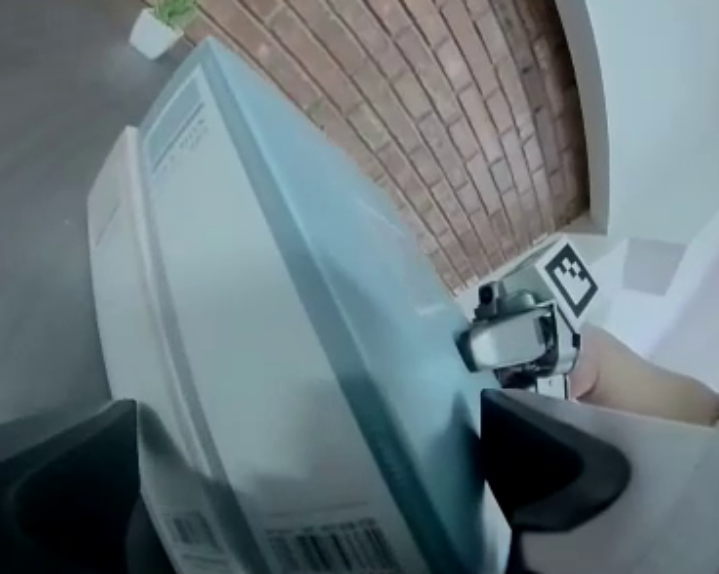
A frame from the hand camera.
Query: For this image, determine the depth of pixel column 538, row 153. Report lengths in centimeters.
Result: Looks like 77.5 cm.
Query: How far away from the viewer does pixel column 434, row 86 sit (centimeters)?
Result: 57.8 cm from the camera.
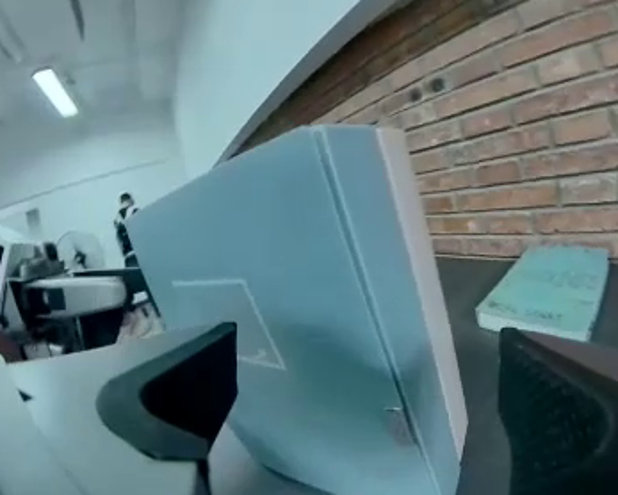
Query: For this image, determine the depth of the teal book at column 547, row 291. Report lengths in centimeters.
Result: Looks like 33.3 cm.
Query: How far away from the viewer does pixel column 319, row 54 sit (centimeters)?
Result: 69.3 cm from the camera.
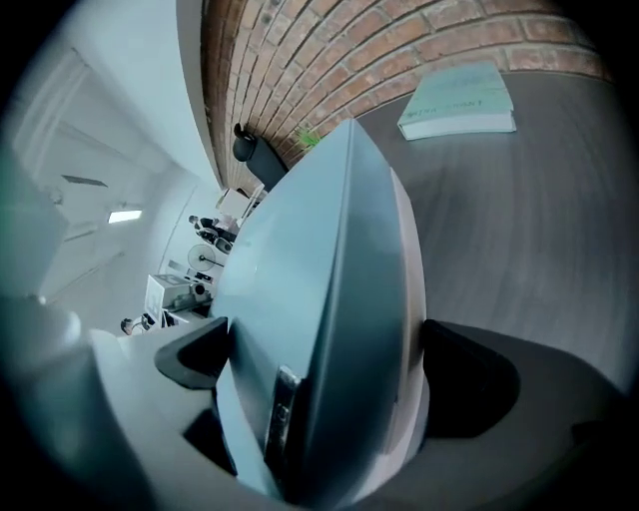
Query: For this image, determine the depth of pixel column 208, row 271. Report lengths in centimeters.
Result: Looks like 396.6 cm.
Query: How far away from the viewer does pixel column 437, row 267 sit (centimeters)?
Result: 11.5 cm from the camera.
